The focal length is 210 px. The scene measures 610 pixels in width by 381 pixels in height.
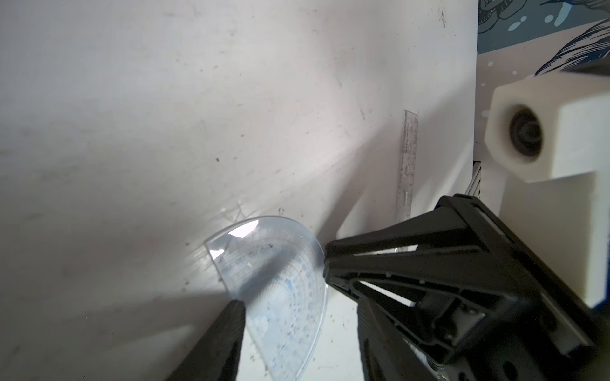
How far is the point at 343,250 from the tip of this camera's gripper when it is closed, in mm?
45

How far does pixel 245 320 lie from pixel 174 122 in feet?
0.279

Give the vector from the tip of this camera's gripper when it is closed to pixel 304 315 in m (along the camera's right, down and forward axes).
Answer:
(0.002, 0.023, 0.035)

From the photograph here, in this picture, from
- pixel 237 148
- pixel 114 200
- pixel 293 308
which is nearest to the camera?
pixel 114 200

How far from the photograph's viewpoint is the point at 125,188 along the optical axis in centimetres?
6.6

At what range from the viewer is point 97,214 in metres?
0.062

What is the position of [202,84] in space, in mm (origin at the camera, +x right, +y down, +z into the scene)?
(-36, -34, 77)

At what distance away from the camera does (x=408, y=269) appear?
110mm

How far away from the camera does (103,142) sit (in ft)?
0.202

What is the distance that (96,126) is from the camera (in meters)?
0.060

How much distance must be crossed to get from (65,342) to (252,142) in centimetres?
8.2

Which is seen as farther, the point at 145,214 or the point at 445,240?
the point at 445,240

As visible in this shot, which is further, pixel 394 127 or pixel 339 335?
pixel 394 127

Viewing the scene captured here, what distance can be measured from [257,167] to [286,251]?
4.6cm

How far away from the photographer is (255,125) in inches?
3.68

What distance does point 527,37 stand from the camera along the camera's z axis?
38.1 centimetres

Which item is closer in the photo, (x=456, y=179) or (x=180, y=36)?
(x=180, y=36)

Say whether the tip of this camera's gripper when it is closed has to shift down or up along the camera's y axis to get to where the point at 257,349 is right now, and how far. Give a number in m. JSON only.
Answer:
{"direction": "down", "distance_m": 0.027}

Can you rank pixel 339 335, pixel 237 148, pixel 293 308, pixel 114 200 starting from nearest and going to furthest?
1. pixel 114 200
2. pixel 237 148
3. pixel 293 308
4. pixel 339 335

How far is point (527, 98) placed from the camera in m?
0.079

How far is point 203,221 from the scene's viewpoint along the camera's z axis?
84 mm

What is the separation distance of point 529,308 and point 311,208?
10.3 cm

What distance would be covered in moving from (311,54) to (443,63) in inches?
9.12

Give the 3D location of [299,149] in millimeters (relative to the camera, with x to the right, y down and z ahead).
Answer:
(-1, -18, 112)

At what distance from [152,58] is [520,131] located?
13.6 centimetres

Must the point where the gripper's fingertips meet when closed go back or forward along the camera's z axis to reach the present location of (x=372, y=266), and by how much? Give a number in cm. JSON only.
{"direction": "forward", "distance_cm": 2.1}

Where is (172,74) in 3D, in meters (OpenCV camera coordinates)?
(-0.043, -0.035, 0.071)
